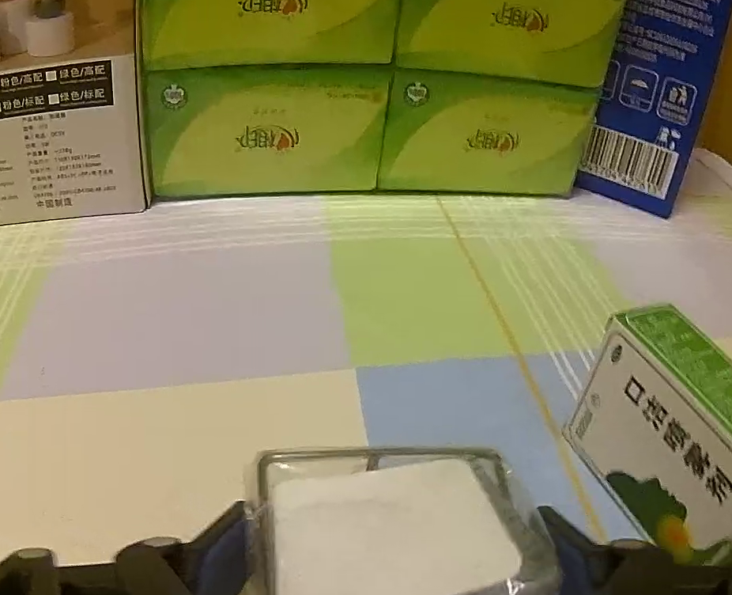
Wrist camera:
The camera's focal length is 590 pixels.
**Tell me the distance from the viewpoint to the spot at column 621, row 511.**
6.9 inches

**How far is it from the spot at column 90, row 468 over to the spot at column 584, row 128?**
12.6 inches

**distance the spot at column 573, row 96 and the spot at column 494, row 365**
7.4 inches

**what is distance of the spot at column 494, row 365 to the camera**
9.1 inches

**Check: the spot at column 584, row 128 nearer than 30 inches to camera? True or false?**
true

